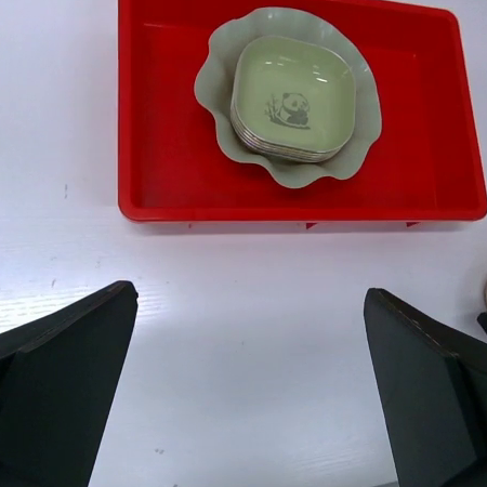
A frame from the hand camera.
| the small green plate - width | 14.6 cm |
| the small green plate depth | 52.8 cm |
